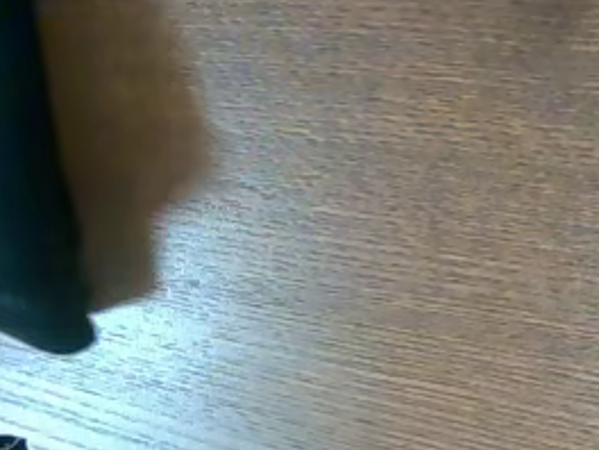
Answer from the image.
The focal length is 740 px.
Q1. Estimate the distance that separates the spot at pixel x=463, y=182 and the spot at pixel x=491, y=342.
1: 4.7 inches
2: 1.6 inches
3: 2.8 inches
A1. 2

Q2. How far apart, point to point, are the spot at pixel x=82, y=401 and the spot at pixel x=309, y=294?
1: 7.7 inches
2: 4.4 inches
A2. 2

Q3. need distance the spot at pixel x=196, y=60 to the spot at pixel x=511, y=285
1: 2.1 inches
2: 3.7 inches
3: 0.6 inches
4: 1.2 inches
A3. 2

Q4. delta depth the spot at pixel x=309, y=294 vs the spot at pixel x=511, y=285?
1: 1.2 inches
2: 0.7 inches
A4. 1

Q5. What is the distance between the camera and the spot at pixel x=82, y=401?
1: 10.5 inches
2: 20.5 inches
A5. 1

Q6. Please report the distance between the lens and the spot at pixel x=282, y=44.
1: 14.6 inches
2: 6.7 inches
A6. 2

